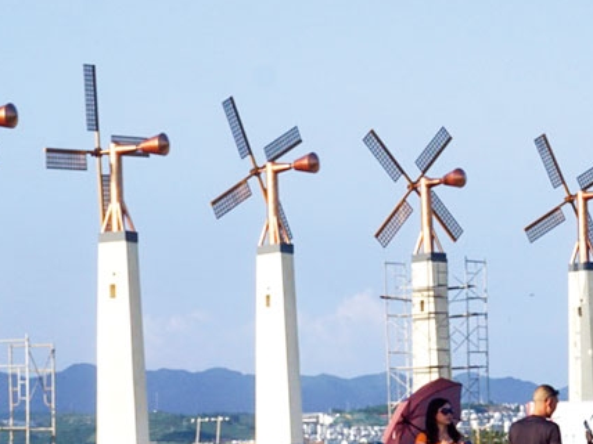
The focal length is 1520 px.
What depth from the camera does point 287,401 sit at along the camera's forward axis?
36355mm

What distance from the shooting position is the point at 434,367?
4145 cm

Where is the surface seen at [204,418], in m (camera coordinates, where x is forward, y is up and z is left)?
(29.52, -3.84, 1.80)

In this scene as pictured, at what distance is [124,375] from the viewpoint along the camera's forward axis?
32218 mm

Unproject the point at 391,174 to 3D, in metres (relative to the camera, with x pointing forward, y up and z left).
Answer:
(47.45, 1.44, -2.92)

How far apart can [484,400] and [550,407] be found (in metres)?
39.7

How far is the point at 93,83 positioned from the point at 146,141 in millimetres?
2824

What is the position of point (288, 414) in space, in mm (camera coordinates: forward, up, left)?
(36461, -4635, 181)

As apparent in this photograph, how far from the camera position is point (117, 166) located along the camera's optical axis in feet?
112

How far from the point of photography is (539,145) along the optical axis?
50.2 meters

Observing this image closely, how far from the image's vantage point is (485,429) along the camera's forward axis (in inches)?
2045

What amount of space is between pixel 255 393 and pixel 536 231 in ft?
54.8

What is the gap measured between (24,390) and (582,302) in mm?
19542

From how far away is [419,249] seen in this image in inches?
1708

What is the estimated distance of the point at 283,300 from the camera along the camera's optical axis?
120ft

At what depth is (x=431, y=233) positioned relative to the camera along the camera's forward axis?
43.9 meters

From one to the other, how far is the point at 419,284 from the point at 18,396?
570 inches
